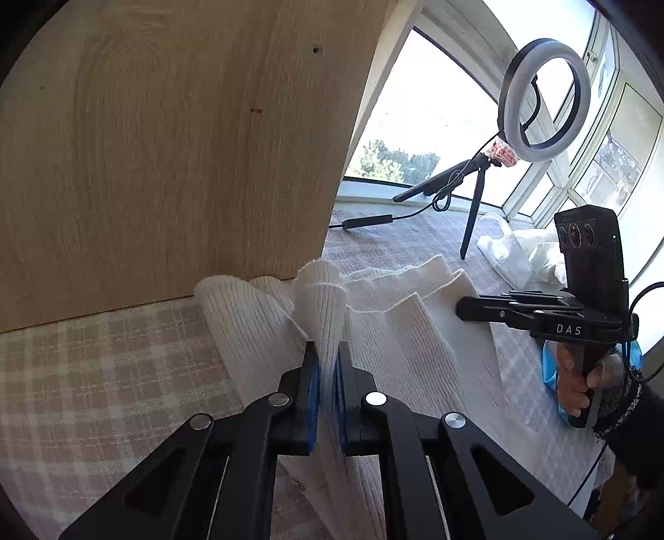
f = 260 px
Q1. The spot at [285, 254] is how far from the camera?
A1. Approx. 23.6 cm.

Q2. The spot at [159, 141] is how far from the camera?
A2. Approx. 11.7 cm.

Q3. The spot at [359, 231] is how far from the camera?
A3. Approx. 35.7 cm.

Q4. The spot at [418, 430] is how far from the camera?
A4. Approx. 6.5 cm.

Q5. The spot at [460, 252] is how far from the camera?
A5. Approx. 41.7 cm.

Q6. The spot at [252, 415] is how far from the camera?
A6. Approx. 6.7 cm.

